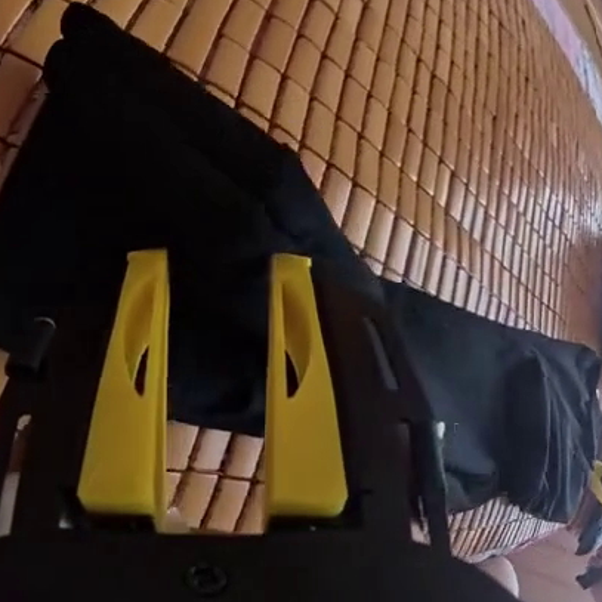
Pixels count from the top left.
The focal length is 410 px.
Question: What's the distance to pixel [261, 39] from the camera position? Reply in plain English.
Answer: 0.257 m from the camera.

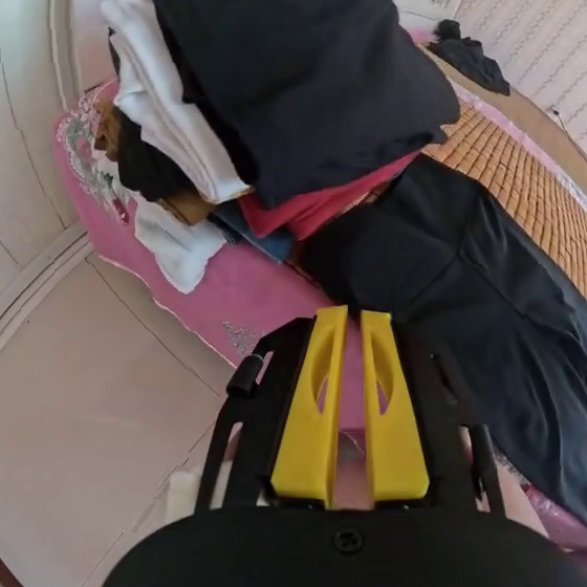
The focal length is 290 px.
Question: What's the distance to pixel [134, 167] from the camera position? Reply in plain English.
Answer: 0.220 m from the camera.

